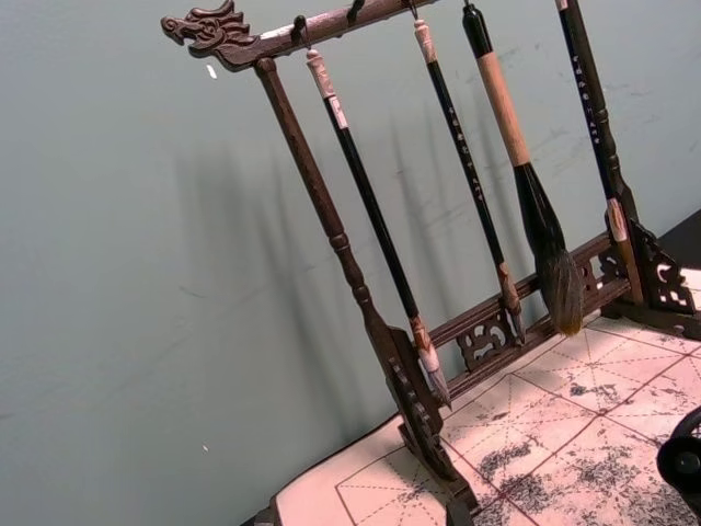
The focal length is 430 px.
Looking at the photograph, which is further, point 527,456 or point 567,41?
point 567,41

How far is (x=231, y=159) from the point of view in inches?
13.56

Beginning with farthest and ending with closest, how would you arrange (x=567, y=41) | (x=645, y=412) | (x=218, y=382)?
(x=218, y=382)
(x=567, y=41)
(x=645, y=412)

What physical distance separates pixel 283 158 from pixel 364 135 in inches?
2.94

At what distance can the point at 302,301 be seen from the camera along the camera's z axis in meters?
0.385

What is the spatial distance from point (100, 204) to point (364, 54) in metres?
0.242

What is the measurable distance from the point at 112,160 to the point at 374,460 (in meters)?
0.285

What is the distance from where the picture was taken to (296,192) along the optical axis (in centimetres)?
36.5

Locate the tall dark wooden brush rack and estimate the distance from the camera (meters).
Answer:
[372,319], 0.260 meters

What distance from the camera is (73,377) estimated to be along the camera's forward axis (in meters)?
0.332

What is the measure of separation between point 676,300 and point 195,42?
0.353m

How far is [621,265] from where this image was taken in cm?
32.2

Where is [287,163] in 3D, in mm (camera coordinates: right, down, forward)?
(-54, -77, 359)

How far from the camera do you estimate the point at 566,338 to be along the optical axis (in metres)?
0.318

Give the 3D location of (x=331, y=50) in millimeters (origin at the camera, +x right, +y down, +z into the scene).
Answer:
(-17, -169, 354)

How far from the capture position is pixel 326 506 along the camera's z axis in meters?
0.276

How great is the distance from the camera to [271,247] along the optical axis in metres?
0.367

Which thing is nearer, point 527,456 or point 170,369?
point 527,456
